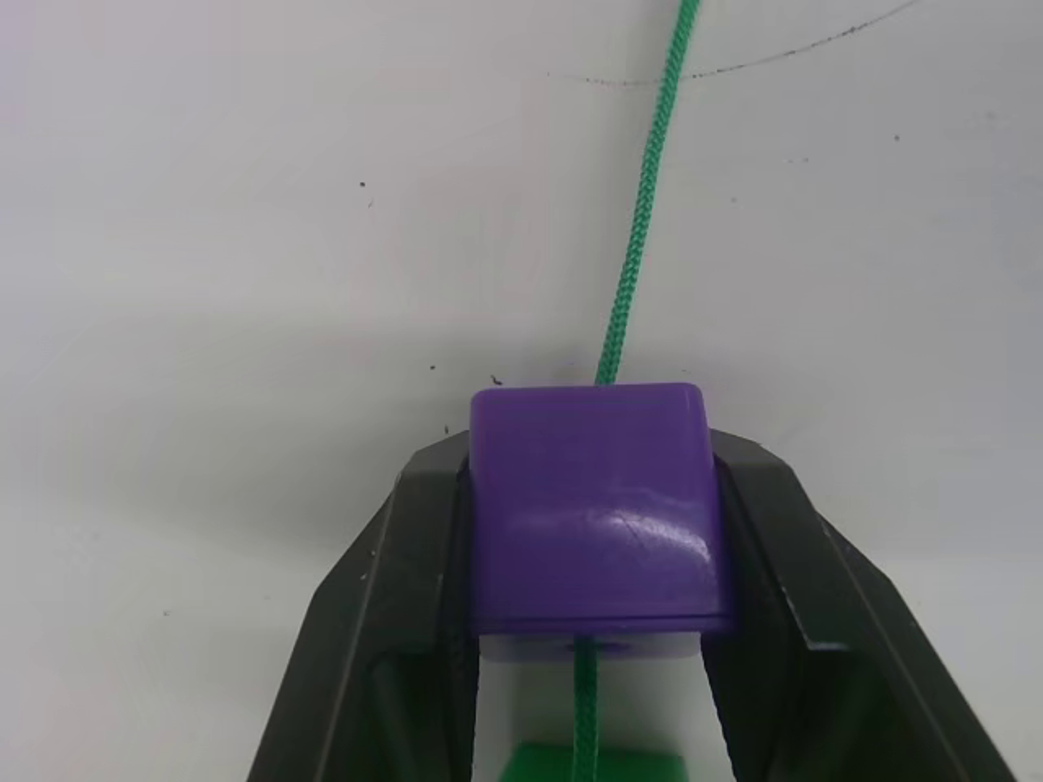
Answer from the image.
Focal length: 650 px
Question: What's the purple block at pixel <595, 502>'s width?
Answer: 0.027 m

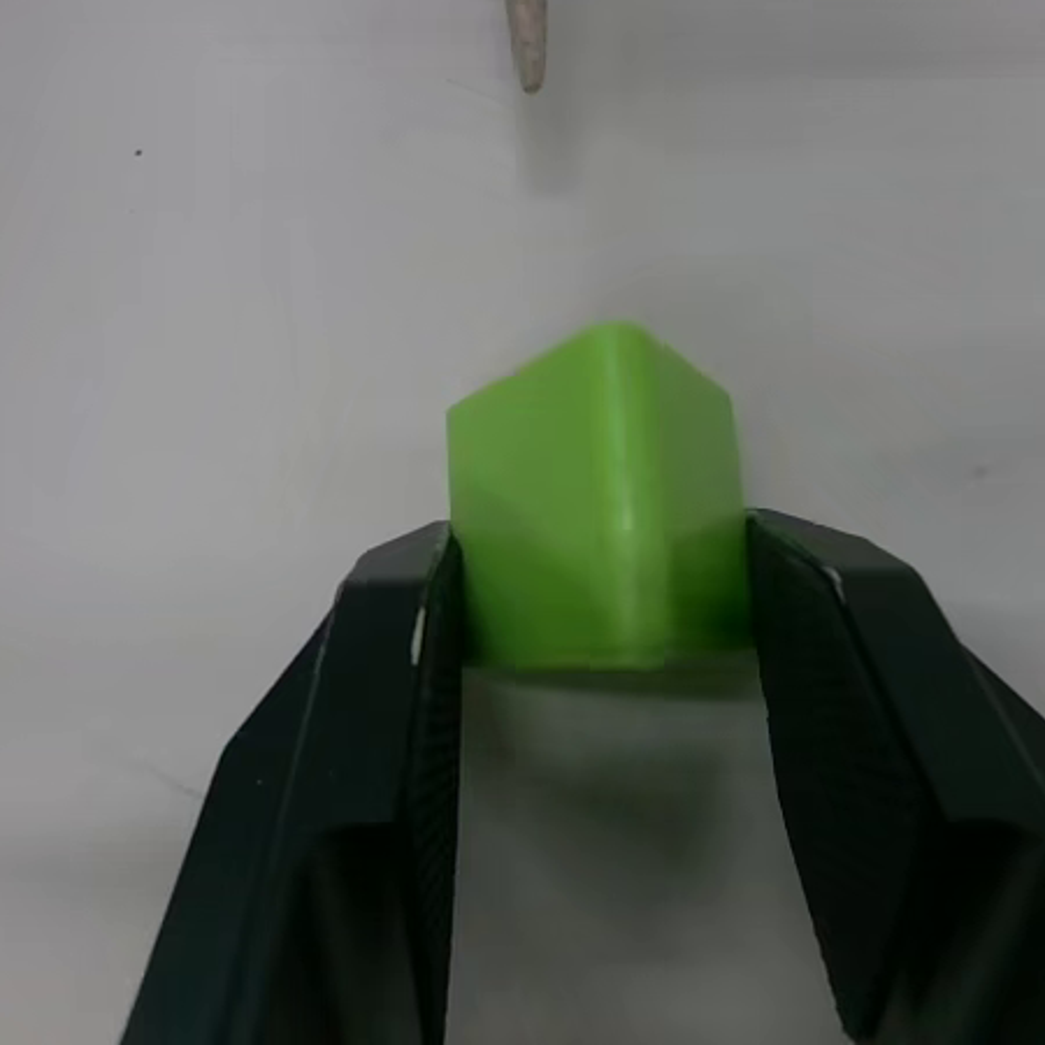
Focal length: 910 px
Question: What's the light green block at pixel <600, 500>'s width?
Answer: 0.030 m

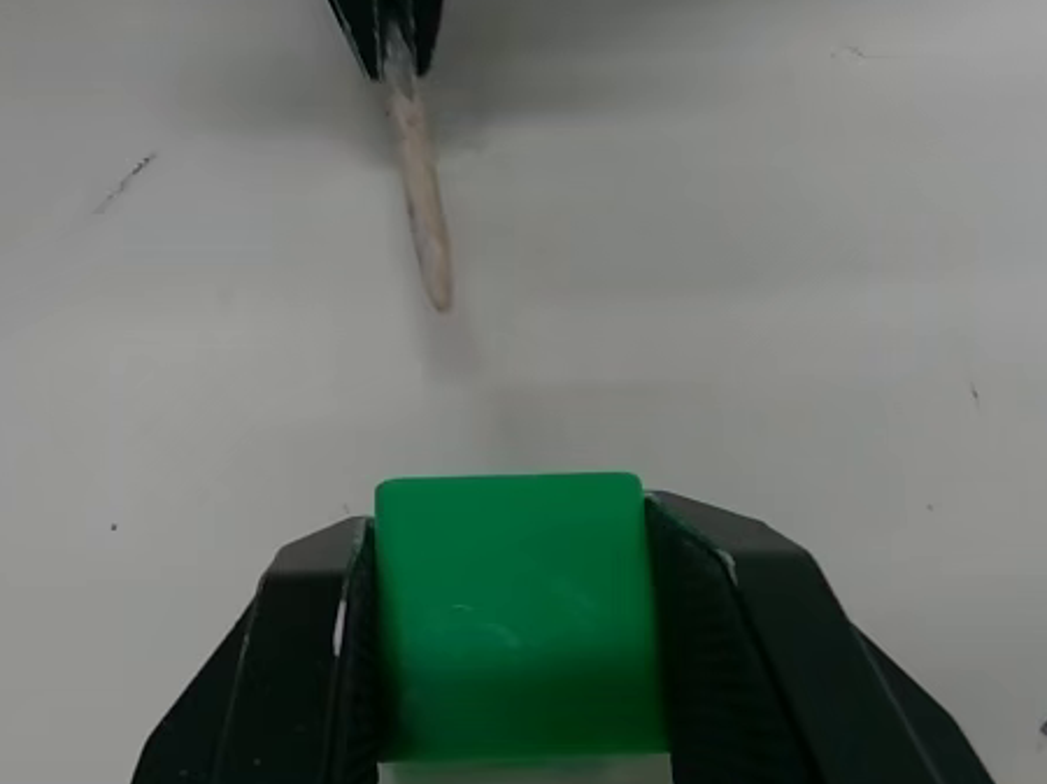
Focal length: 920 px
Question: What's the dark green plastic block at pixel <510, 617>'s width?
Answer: 0.026 m

